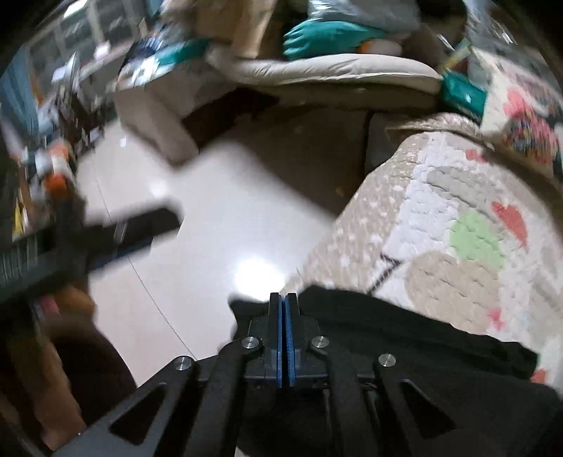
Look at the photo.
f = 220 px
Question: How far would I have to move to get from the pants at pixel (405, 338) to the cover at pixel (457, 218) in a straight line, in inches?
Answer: The distance is about 6.7 in.

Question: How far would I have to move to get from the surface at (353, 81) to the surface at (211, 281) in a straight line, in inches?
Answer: The distance is about 23.5 in.

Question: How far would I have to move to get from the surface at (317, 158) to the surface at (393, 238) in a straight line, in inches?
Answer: The distance is about 26.7 in.

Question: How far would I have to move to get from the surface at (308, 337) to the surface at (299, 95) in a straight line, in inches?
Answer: The distance is about 20.1 in.

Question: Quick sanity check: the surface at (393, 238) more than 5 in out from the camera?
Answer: yep

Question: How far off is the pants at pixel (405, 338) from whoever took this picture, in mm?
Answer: That's 130 mm.

